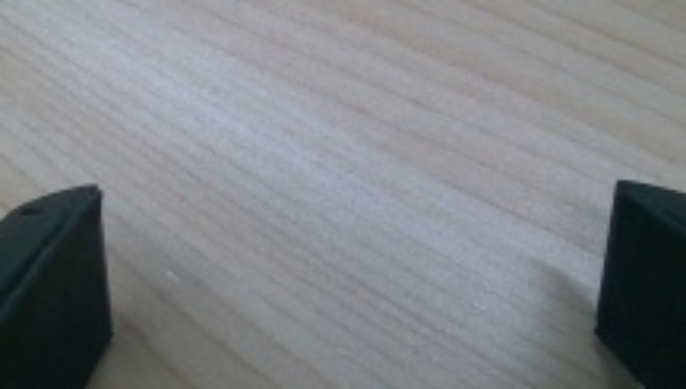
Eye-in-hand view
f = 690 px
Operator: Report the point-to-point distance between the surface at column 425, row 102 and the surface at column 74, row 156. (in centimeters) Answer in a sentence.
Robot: Measured point to point, the surface at column 425, row 102 and the surface at column 74, row 156 are 6.4 centimetres apart.
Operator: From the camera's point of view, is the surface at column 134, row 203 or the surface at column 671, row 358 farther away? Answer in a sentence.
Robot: Looking at the surface at column 671, row 358 and the surface at column 134, row 203, the one further back is the surface at column 134, row 203.
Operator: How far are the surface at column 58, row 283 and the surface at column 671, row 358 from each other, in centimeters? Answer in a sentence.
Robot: The actual distance between the surface at column 58, row 283 and the surface at column 671, row 358 is close to 6.9 centimetres.
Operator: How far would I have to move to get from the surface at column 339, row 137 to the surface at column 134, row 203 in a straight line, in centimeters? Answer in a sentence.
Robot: The segment joining the surface at column 339, row 137 and the surface at column 134, row 203 has a length of 3.7 centimetres.
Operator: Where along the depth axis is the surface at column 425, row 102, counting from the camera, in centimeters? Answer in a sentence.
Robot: Looking through the camera, the surface at column 425, row 102 is about 12.7 centimetres away.
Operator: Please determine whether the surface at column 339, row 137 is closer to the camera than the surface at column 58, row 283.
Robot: no
